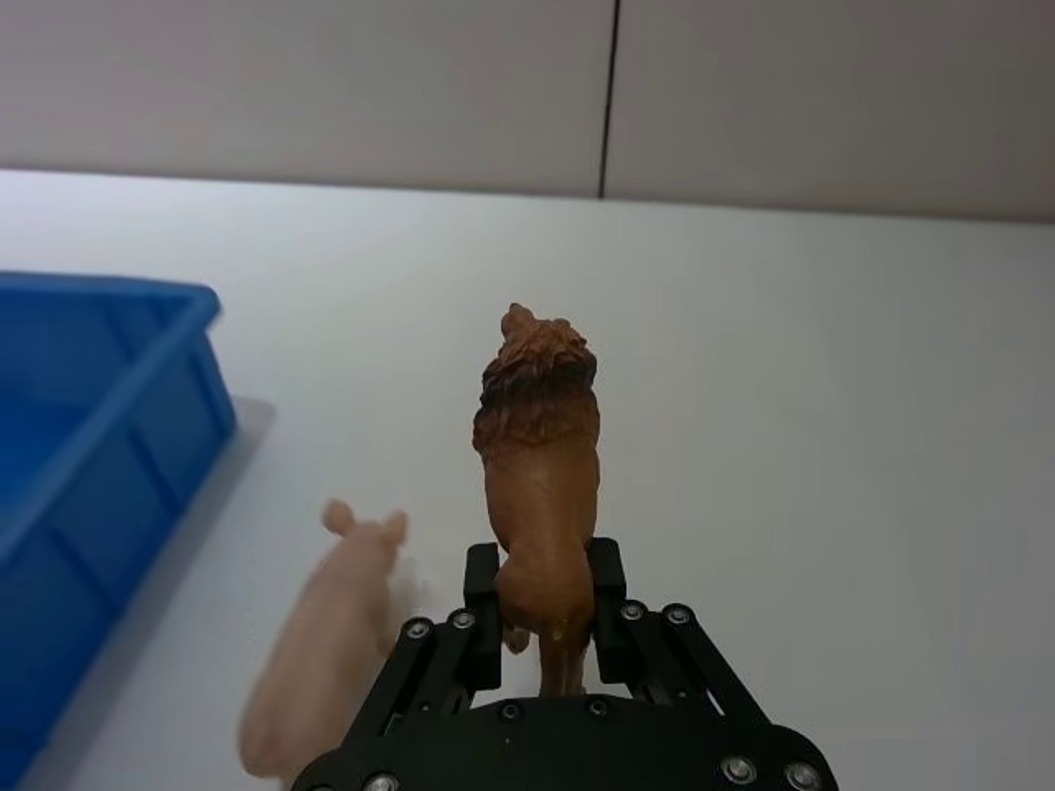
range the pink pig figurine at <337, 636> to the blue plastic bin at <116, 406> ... 12 centimeters
